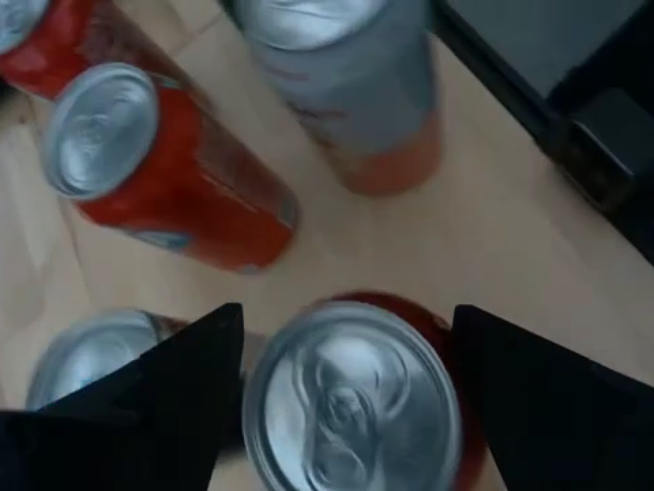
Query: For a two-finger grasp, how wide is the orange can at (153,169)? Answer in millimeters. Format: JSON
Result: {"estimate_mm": 57}
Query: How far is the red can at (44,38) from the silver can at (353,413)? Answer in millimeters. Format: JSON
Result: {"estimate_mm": 203}
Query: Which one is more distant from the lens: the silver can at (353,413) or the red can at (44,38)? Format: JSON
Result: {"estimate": "red can"}
